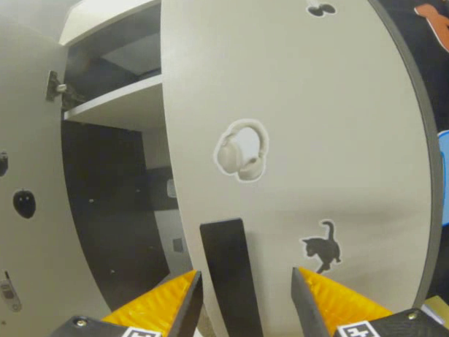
Q: In a horizontally flipped copy of this image, which side of the cat sticker @ (323, 247) would the headphone sticker @ (242, 146) be on, left or right?
A) left
B) right
A: B)
Q: If the headphone sticker @ (242, 146) were nudged slightly to the right in the image, would the gap between it and the cat sticker @ (323, 247) in the photo shrink?
A) no
B) yes
A: B)
